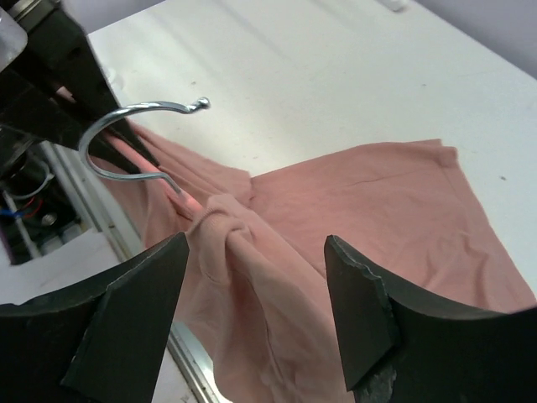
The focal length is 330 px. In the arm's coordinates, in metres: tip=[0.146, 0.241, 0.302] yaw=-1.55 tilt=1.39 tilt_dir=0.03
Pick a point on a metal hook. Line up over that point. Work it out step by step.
Metal hook: at (86, 138)
Going straight down, the gripper lands at: (258, 265)
Gap right in the image ~ -0.100 m
Gap up in the image ~ 0.067 m
Image right, in the arm's axes = (cos(yaw), sin(yaw)) = (cos(-1.55), sin(-1.55)) = (0.021, -1.000)
Image up, in the arm's axes = (-sin(yaw), cos(yaw)) = (1.000, 0.021)
Move = gap right * image right + gap up * image up = -0.100 * (0.021, -1.000) + 0.067 * (1.000, 0.021) = (0.065, 0.101) m
Goal = tip + move = (0.146, 0.241) + (0.065, 0.101) = (0.211, 0.342) m
Distance to move = sqrt(0.065**2 + 0.101**2) = 0.120 m
Lined up already (within 0.02 m)? 0.120 >= 0.02, so no
